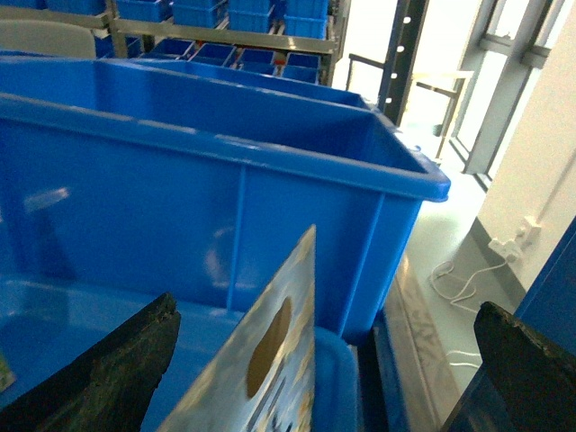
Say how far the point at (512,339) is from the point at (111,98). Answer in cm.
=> 65.7 centimetres
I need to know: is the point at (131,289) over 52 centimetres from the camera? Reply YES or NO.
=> NO
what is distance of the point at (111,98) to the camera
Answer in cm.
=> 58.6 centimetres
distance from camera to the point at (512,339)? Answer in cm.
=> 8.5 centimetres
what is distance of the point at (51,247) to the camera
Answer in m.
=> 0.297 metres
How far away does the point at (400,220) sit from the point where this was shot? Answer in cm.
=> 26.2 centimetres
